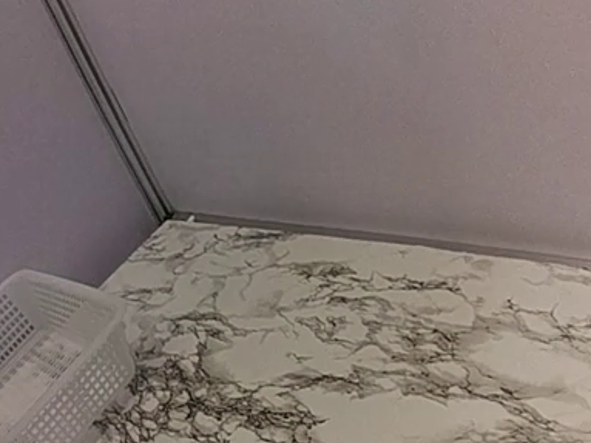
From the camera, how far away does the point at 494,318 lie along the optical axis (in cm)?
54.7

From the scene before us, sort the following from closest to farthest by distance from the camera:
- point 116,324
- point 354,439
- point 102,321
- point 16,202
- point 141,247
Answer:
point 354,439
point 116,324
point 102,321
point 16,202
point 141,247

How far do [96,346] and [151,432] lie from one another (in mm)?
119

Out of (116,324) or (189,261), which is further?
(189,261)

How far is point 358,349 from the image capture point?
57.4 centimetres

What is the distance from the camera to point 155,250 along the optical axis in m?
0.90

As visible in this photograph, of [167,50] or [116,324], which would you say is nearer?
[116,324]

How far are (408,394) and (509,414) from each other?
0.10 m

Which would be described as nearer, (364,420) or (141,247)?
(364,420)

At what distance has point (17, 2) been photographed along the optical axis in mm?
761

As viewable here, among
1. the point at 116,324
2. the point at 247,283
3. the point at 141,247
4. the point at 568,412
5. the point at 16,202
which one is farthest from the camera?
the point at 141,247

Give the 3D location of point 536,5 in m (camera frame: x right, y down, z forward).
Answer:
(0.231, -0.210, 0.450)

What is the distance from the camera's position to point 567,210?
55.9cm

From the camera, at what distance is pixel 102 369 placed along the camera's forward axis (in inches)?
22.90

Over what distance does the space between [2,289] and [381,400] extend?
2.017 ft

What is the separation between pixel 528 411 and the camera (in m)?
0.44

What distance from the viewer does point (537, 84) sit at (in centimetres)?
49.8

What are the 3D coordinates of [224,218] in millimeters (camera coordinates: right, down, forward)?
(-123, -6, 917)

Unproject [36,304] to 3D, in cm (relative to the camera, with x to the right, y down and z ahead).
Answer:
(-41.9, 13.0, 78.3)

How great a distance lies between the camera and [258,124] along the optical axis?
754 mm

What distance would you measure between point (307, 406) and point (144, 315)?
33.0 centimetres

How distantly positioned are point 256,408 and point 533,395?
28.7 centimetres

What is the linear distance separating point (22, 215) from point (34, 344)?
217mm
